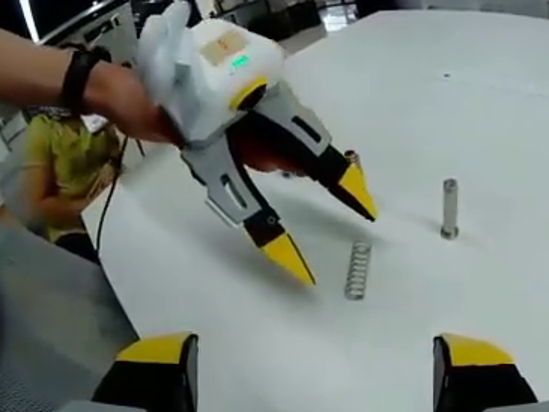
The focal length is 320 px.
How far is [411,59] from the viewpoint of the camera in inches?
21.92

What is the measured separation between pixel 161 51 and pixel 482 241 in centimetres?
27.2

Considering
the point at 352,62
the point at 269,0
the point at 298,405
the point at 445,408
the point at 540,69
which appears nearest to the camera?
the point at 445,408

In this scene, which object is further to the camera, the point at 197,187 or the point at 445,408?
the point at 197,187

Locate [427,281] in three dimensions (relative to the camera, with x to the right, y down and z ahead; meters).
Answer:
(0.119, 0.060, 0.224)

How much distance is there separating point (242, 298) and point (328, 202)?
0.13 metres

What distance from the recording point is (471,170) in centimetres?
28.8

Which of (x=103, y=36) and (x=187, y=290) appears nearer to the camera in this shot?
(x=187, y=290)

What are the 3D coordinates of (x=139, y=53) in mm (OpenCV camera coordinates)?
(-75, -81, 148)

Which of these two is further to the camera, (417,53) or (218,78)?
(417,53)

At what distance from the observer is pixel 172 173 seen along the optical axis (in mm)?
531

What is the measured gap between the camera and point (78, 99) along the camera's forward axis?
231mm

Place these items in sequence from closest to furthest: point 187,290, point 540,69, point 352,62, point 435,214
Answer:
1. point 435,214
2. point 187,290
3. point 540,69
4. point 352,62

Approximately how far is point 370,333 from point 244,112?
0.584ft

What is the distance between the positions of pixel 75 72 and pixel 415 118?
1.339 ft

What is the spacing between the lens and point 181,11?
0.15 m

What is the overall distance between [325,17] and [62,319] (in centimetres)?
573.3

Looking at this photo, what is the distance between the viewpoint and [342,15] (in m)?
4.58

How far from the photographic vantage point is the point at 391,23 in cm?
83.1

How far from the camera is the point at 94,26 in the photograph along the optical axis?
4662 mm

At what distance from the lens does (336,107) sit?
0.49m

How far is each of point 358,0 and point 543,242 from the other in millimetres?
4747

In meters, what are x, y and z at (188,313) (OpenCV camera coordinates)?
(-0.085, 0.104, 0.292)
